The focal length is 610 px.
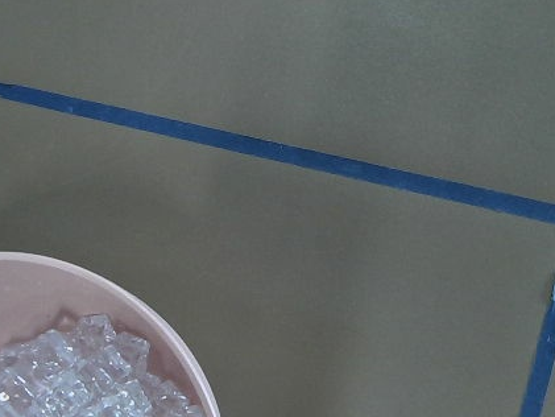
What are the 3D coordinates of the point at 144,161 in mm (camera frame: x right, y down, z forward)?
(-78, -27, 354)

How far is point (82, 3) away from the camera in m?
0.367

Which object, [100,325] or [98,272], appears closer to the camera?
[100,325]

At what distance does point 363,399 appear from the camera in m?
0.330

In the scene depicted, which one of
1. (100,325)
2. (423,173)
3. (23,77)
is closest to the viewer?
(100,325)

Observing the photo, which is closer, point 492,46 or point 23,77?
point 492,46

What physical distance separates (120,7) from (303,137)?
0.135 metres

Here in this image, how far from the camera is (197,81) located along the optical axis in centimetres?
35.6

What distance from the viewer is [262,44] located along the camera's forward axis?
0.354 meters

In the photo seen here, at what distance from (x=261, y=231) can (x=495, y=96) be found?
145 mm

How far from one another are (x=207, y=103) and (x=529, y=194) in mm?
183

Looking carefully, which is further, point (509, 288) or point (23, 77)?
point (23, 77)

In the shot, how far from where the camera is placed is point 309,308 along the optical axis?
33.7 cm

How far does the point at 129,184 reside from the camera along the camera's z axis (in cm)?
35.4

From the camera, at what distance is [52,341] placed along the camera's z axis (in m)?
0.310

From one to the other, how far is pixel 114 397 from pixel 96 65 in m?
0.194

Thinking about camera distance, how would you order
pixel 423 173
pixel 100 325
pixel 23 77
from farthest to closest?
pixel 23 77
pixel 423 173
pixel 100 325

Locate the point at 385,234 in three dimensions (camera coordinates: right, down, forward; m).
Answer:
(0.059, 0.014, 0.337)

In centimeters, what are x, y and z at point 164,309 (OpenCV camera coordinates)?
(-6.5, 5.8, 34.4)

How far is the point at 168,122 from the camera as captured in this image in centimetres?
35.5

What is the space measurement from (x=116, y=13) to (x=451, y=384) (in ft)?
0.932

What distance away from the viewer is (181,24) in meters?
0.360

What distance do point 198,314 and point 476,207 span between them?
16.3 cm
